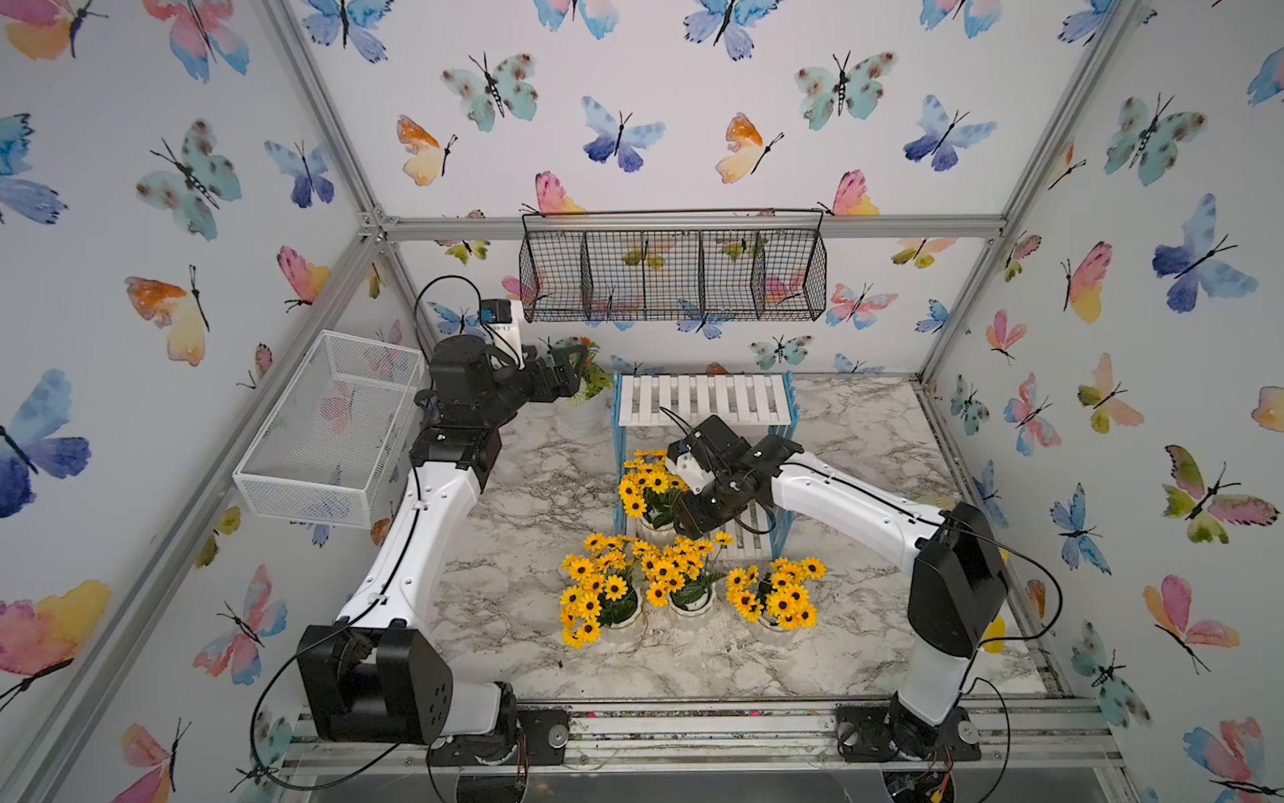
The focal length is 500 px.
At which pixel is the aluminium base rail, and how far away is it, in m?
(709, 733), 0.766 m
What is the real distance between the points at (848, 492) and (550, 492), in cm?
65.0
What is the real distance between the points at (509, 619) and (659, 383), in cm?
48.2
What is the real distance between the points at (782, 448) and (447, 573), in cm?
66.9
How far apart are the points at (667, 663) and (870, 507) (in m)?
0.474
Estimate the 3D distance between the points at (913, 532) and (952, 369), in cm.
88.5
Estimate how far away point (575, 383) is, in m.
0.690
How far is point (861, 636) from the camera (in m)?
0.851
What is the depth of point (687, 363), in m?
1.251
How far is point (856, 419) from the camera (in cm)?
115.3
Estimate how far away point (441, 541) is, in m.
0.491
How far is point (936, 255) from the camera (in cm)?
102.7
